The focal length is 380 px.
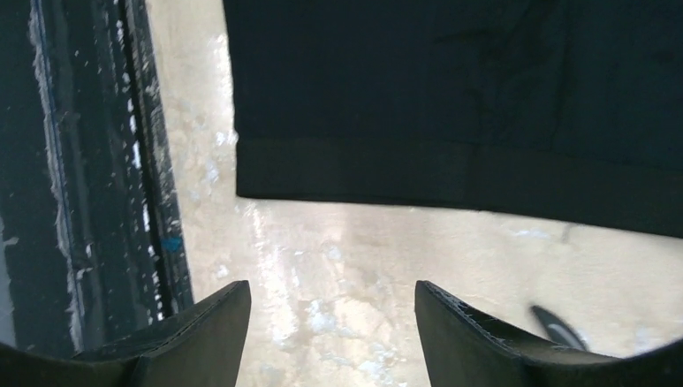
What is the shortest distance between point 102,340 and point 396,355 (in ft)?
0.68

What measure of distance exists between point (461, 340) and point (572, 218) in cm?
19.5

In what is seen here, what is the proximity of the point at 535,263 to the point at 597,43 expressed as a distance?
14.6cm

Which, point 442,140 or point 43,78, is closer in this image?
point 442,140

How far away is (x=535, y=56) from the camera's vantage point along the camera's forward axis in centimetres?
24.8

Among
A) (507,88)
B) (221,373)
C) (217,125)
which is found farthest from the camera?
(217,125)

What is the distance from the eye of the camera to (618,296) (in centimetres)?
24.1

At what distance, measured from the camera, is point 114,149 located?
274 mm

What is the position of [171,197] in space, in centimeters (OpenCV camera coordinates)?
(-12.2, 0.3, 27.3)

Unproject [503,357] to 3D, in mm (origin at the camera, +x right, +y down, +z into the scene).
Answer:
(30, 30, 71)

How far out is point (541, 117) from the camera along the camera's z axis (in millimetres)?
247

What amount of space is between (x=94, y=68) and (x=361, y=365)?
285 millimetres

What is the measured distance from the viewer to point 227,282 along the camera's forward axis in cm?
26.7

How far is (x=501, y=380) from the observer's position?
0.230 feet

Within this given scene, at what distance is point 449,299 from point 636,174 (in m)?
0.20

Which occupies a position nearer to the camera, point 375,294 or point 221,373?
point 221,373

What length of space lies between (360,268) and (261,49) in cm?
16.6

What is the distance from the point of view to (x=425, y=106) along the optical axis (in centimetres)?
25.5

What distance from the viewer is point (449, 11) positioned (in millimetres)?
254

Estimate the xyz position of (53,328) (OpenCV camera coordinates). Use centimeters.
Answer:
(-20.7, 9.7, 26.9)

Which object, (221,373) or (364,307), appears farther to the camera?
(364,307)

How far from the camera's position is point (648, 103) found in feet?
0.79

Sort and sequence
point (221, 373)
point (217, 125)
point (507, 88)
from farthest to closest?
point (217, 125) → point (507, 88) → point (221, 373)
